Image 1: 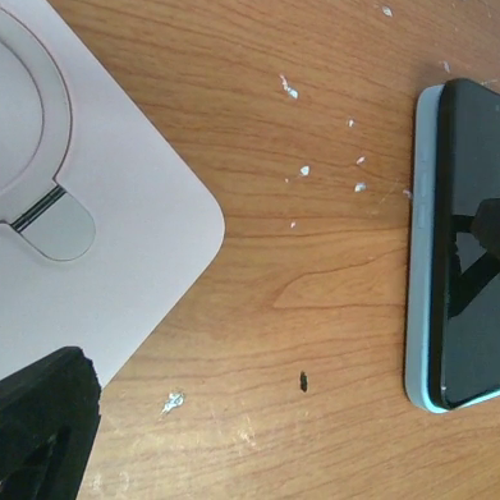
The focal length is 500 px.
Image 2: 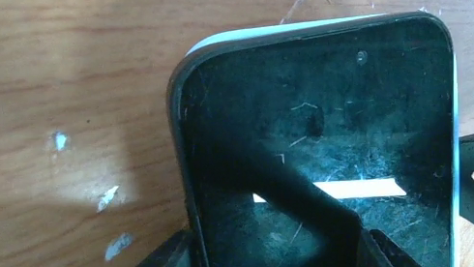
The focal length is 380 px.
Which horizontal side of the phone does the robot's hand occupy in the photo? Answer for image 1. left
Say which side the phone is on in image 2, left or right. right
